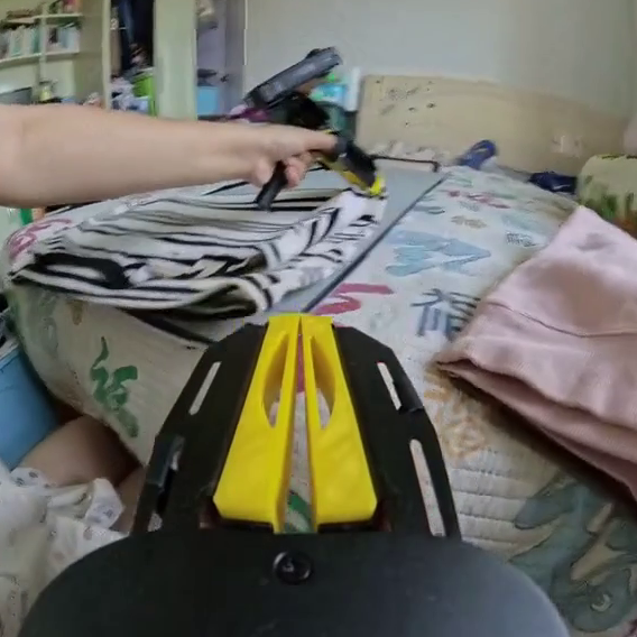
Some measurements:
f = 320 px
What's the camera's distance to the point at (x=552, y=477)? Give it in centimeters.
Depth: 19.5 cm.

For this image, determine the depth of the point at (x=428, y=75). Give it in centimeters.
About 249.6 cm from the camera.

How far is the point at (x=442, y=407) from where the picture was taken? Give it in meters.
0.253 m from the camera.

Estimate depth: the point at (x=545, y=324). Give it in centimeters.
About 28.9 cm.

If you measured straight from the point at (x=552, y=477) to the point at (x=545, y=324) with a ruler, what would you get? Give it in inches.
That's roughly 6.3 in.

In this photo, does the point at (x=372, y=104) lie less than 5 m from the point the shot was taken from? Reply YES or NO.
YES.

